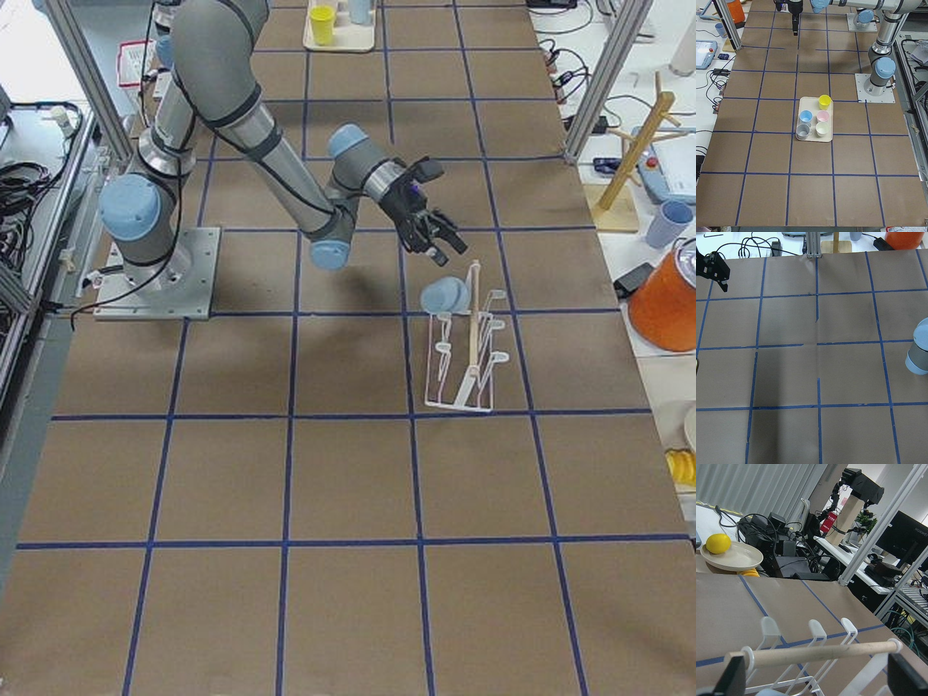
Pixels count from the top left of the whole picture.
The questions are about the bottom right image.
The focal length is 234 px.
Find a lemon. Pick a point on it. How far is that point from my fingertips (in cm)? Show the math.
Where the fingertips would meet: pixel (814, 659), depth ~ 16.0 cm
Lemon: pixel (718, 543), depth ~ 75.0 cm
Forward = object depth - fingertip depth = 75.0 - 16.0 = 59.0 cm
Right of the fingertips ~ -26.4 cm
Down from the fingertips ~ -16.2 cm
Distance = sqrt(forward**2 + right**2 + down**2) = sqrt(59.0**2 + (-26.4)**2 + (-16.2)**2) = 66.6 cm
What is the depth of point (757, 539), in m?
0.84
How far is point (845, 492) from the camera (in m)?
1.79
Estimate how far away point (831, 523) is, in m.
1.83
